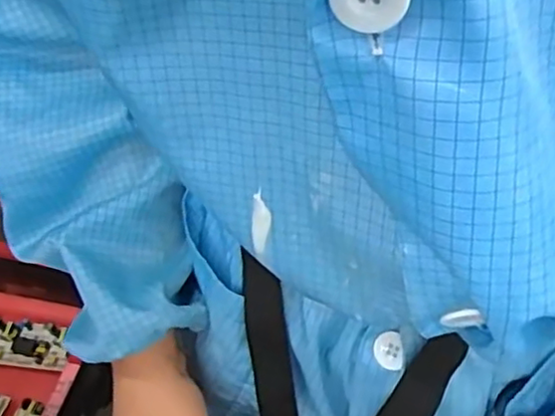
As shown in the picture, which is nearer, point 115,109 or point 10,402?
point 115,109

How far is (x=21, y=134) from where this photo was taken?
1.211 feet

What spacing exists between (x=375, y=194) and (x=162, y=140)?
0.089m

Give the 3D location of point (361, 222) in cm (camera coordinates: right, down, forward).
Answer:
(3.1, 0.6, 25.1)

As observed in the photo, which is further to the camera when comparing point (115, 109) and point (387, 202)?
point (115, 109)

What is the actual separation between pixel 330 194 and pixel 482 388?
0.157 meters

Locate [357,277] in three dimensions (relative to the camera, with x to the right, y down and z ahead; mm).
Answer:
(32, 29, 274)

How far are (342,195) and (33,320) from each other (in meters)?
0.760

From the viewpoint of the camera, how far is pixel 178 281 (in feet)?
1.303

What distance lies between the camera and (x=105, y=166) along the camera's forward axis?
0.390 meters

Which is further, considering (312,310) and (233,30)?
(312,310)

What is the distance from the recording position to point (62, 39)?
361 mm

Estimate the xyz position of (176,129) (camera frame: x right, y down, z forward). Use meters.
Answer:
(-0.041, -0.031, 0.259)

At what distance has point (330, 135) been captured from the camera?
239mm

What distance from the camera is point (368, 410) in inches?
14.61

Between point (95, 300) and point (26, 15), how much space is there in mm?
163

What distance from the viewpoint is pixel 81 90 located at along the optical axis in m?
0.381

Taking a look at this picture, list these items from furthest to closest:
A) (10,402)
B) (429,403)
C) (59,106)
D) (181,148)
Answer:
1. (10,402)
2. (59,106)
3. (429,403)
4. (181,148)

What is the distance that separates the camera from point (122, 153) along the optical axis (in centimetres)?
38.9

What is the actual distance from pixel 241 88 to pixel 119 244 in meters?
0.170

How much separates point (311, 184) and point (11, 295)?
802 mm

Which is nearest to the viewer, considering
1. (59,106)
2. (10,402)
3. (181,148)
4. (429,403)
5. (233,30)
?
(233,30)

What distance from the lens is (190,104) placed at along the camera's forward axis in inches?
9.90
